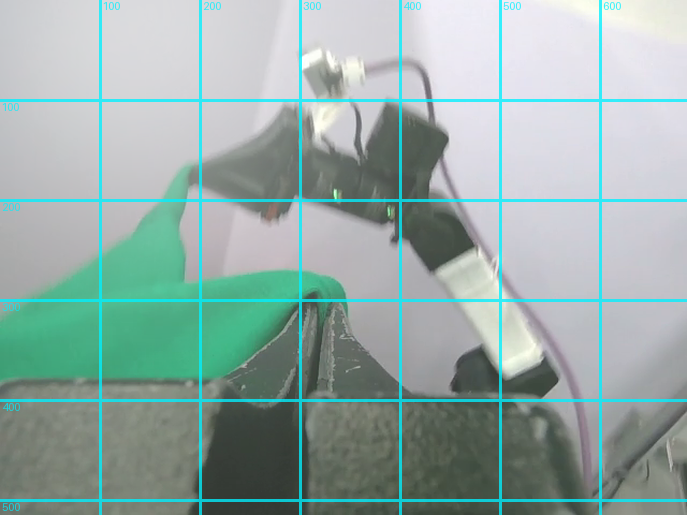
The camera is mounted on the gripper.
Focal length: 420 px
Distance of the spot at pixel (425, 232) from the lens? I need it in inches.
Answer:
16.5 inches
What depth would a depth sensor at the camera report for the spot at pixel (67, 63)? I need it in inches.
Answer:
25.2 inches
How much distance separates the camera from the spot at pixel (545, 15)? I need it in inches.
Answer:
28.4 inches
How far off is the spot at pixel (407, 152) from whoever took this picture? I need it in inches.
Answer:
15.3 inches
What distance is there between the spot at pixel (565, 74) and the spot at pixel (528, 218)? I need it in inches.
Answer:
10.2 inches
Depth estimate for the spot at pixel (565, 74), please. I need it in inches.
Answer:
28.6 inches
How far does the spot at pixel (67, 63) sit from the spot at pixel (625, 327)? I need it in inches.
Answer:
41.4 inches
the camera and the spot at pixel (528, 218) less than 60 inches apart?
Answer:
yes
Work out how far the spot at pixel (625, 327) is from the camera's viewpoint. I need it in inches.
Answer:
30.5 inches
